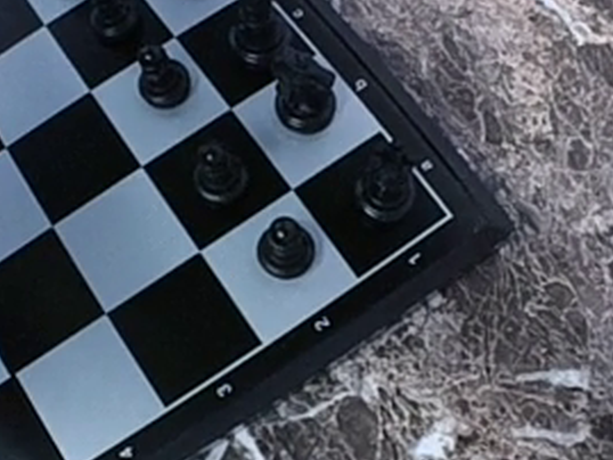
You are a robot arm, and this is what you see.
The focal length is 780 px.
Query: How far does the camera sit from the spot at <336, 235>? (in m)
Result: Maybe 0.219 meters.
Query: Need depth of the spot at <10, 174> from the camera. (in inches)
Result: Somewhere near 8.9 inches.
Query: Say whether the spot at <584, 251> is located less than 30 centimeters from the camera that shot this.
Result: yes
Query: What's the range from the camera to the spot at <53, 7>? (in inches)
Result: Roughly 9.5 inches from the viewpoint.
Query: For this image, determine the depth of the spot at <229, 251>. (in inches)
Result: I'd say 8.6 inches.
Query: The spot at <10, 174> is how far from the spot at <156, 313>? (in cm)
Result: Close to 6.4 centimeters.
